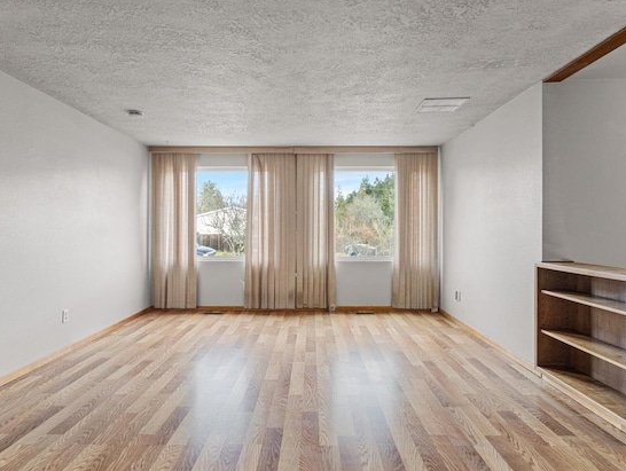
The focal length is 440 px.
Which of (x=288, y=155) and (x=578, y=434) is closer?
(x=578, y=434)

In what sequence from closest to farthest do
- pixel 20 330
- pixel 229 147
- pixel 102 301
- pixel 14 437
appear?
pixel 14 437 → pixel 20 330 → pixel 102 301 → pixel 229 147

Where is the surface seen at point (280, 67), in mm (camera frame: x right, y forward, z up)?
(-254, 3398, 1299)

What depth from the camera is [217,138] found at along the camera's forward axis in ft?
19.7

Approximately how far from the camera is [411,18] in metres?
2.66

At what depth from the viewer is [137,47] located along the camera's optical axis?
9.92 feet

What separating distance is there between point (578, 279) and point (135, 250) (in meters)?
5.34

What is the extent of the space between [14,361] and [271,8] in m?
3.41

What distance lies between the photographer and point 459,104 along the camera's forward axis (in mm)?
4484

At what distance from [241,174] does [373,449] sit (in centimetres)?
521

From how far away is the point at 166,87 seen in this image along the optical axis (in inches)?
153

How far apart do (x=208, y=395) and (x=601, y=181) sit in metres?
3.65

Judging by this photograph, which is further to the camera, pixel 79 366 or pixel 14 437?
pixel 79 366

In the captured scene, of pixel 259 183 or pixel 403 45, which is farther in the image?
pixel 259 183

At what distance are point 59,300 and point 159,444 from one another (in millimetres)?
2477

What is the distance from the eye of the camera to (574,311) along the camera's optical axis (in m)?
3.72

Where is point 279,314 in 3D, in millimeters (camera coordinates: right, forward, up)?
(-503, 6515, -1169)

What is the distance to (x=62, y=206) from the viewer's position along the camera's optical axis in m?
4.32

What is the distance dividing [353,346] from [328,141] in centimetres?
298

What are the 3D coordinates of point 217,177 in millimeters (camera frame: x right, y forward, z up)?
(-1524, 6980, 928)

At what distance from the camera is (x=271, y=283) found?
6.77 metres

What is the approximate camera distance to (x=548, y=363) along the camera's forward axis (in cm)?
375

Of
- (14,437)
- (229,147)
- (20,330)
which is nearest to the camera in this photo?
(14,437)
